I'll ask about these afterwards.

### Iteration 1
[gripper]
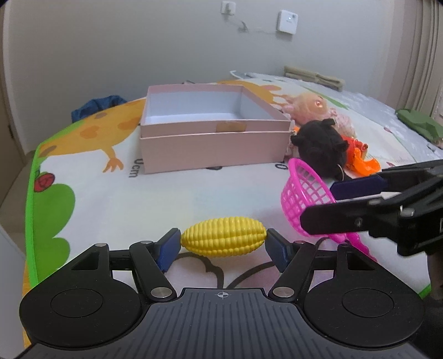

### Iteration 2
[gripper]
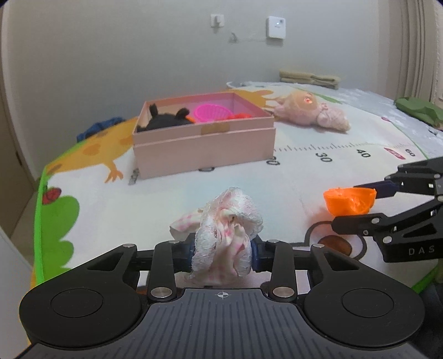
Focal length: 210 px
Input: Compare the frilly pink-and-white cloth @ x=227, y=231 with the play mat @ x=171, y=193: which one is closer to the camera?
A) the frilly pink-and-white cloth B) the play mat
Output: A
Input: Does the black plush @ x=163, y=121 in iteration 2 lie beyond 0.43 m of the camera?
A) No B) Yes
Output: A
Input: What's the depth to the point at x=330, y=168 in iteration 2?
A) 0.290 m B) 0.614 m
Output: A
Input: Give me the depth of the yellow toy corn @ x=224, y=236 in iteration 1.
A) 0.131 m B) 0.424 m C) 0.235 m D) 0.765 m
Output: A
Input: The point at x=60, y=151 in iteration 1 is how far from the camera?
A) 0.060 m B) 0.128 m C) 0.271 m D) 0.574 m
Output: C
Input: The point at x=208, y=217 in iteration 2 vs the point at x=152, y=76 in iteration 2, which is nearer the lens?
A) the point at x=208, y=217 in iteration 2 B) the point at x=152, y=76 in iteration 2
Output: A
